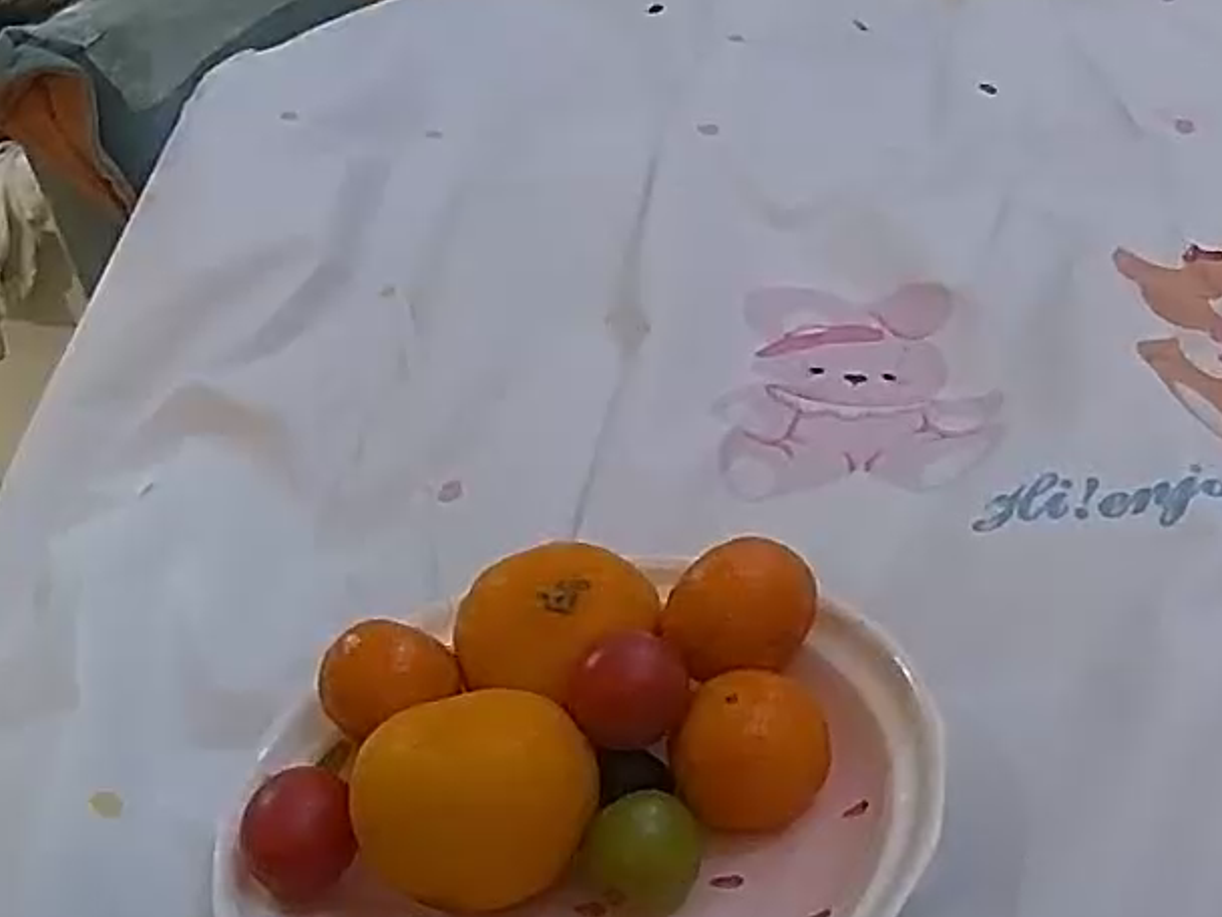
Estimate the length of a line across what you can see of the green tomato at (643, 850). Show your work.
Real span ≈ 3.2 cm
Opposite edges: (620, 910), (666, 794)
Span in pixels = sqrt((666 - 620)^2 + (910 - 794)^2) = 125 px
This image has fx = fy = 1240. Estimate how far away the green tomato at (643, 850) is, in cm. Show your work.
Distance = focal length * real span / span in pixels = 1240 * 3.2 / 125 = 31.7 cm
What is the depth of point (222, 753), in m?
0.37
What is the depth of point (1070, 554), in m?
0.36
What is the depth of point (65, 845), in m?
0.34
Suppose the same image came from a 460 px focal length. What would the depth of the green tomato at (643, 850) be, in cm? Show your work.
Distance = focal length * real span / span in pixels = 460 * 3.2 / 125 = 11.8 cm
